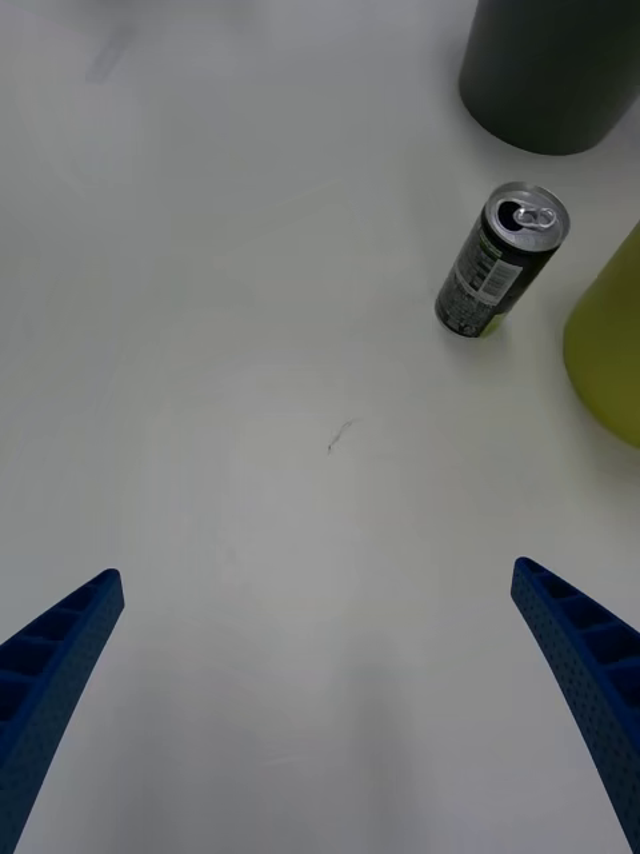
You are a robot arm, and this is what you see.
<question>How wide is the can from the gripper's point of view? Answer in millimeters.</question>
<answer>49</answer>
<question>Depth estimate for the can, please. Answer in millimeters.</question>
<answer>309</answer>
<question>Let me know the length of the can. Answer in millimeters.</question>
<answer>109</answer>
